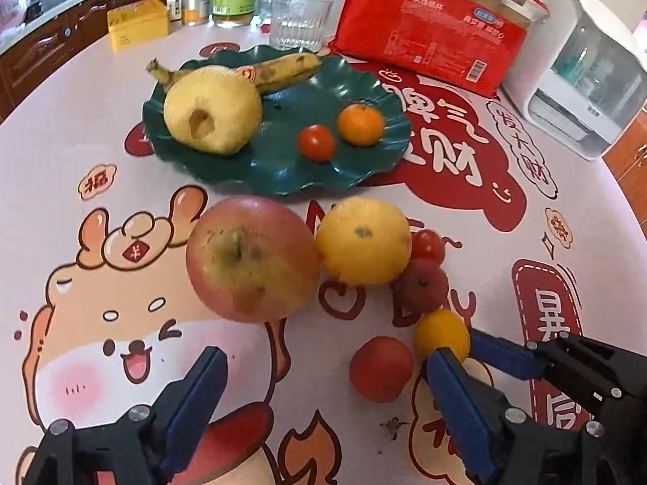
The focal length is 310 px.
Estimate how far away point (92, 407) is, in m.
0.125
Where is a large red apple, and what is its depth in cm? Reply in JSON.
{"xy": [253, 260], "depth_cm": 12.8}
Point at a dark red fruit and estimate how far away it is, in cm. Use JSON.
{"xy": [420, 284], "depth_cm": 17.2}
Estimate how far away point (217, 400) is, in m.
0.103
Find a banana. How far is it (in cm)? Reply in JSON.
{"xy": [285, 71], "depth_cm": 23.3}
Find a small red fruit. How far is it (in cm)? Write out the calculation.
Pixel: (380, 370)
Opposite edges: (362, 397), (399, 340)
Span in the image = sqrt((399 - 362)**2 + (397 - 340)**2) = 68 px
Real span ~ 3.4 cm
Depth = focal length * real span / span in the image = 310 * 3.4 / 68 = 15.5 cm
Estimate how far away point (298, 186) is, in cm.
19.1
